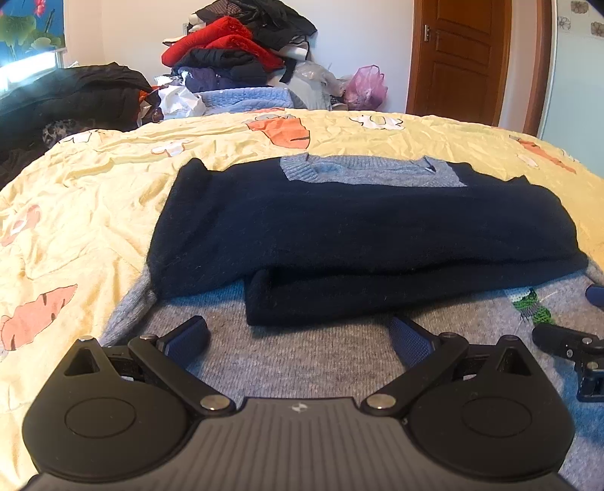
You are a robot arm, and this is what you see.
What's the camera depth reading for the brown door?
1.553 metres
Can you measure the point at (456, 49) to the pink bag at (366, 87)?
0.924 metres
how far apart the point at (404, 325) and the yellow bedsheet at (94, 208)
0.294 metres
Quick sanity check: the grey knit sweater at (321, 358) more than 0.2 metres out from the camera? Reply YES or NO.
NO
